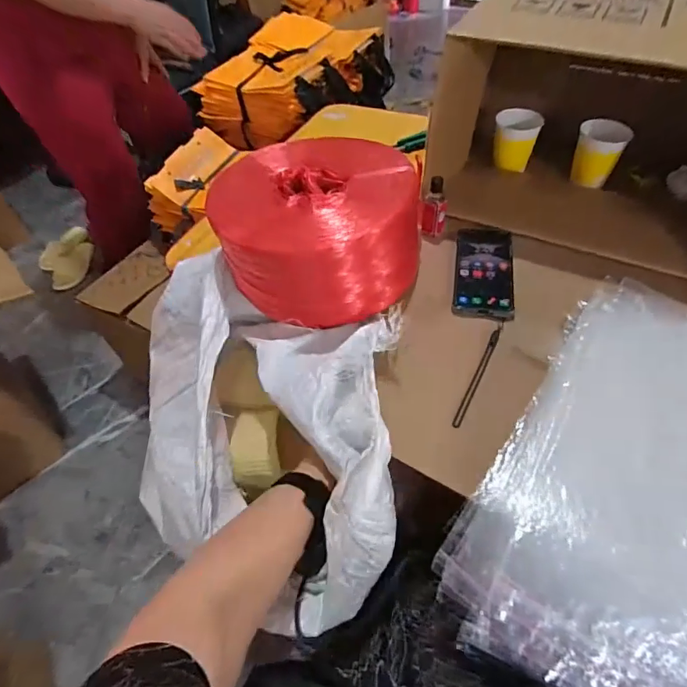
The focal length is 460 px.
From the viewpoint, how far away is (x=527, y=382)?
50.3 centimetres

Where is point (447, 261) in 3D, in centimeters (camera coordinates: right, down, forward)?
(14.5, -11.4, 64.1)

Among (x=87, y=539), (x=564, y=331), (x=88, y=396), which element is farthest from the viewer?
(x=88, y=396)

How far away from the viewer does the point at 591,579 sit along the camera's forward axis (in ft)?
1.250

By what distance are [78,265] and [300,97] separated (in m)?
1.121

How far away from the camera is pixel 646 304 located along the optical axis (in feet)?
1.711

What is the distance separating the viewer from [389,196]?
1.810 ft

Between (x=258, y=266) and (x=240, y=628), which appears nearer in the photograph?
(x=240, y=628)

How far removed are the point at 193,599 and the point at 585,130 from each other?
0.799m

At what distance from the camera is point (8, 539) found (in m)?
1.136

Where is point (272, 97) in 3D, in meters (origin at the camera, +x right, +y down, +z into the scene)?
(-0.169, -0.582, 1.094)

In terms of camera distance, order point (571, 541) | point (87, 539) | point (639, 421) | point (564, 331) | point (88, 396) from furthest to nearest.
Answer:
point (88, 396) → point (87, 539) → point (564, 331) → point (639, 421) → point (571, 541)

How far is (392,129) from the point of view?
1025 millimetres

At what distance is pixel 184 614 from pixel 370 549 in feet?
0.575

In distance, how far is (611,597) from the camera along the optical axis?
376 mm

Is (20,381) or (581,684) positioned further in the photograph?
(20,381)

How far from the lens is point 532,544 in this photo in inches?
15.46

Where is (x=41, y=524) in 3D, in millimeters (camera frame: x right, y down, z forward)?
(-747, 447, 1142)

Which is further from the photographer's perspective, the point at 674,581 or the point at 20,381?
the point at 20,381

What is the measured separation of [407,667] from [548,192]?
71.2 cm

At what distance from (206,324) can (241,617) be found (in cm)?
34.8

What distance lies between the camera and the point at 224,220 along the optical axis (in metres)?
0.555

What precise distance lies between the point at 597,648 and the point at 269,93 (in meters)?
1.169
